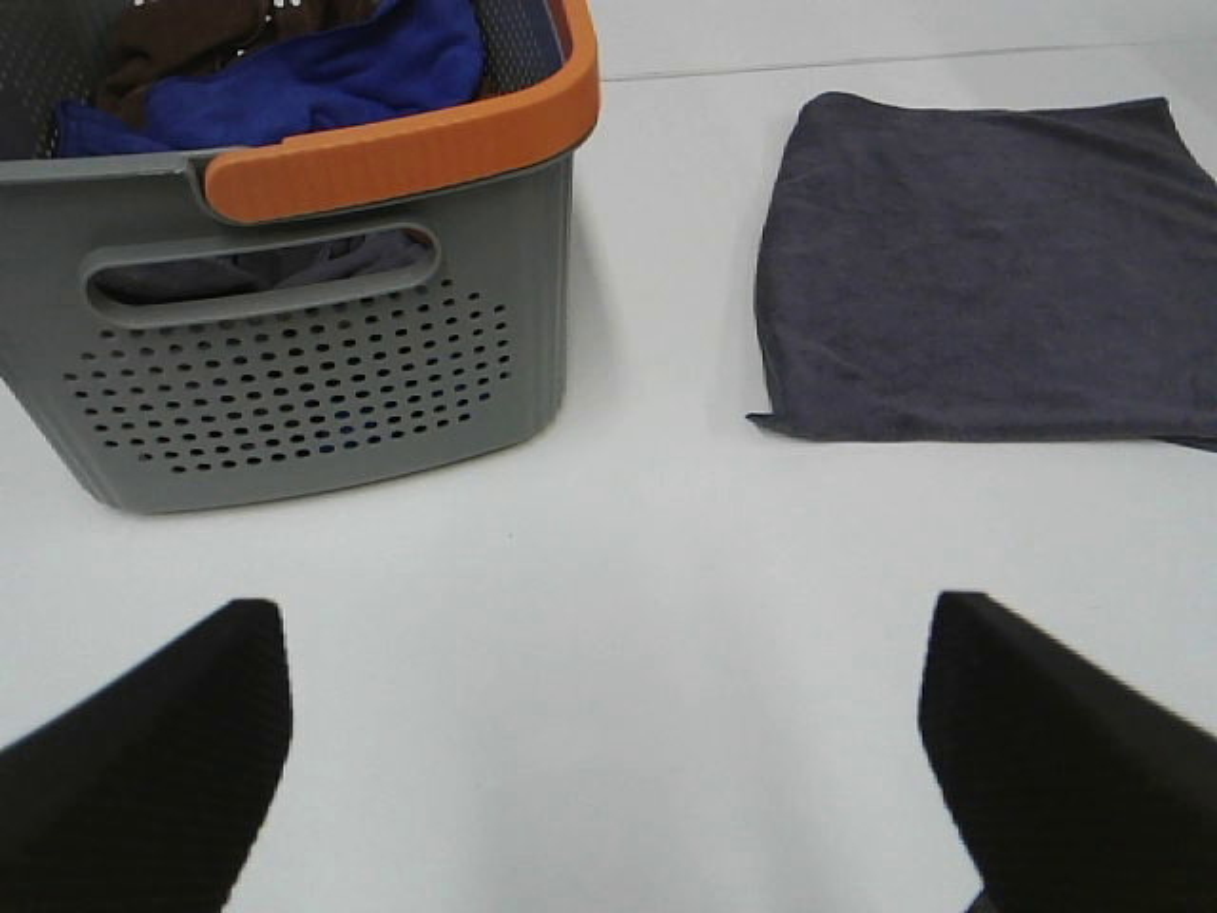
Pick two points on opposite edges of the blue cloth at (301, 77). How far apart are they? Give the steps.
Real size ~ 23.6 cm
Edges: (61, 127), (480, 40)
Apparent size = sqrt((480 - 61)**2 + (127 - 40)**2) = 428 px
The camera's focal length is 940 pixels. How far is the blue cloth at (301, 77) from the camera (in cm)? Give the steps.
Depth = focal length * real size / apparent size = 940 * 23.6 / 428 = 51.8 cm
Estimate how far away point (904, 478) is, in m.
0.460
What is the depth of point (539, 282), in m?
0.392
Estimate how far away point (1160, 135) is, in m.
0.664
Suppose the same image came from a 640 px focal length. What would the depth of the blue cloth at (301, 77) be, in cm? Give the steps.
Depth = focal length * real size / apparent size = 640 * 23.6 / 428 = 35.3 cm
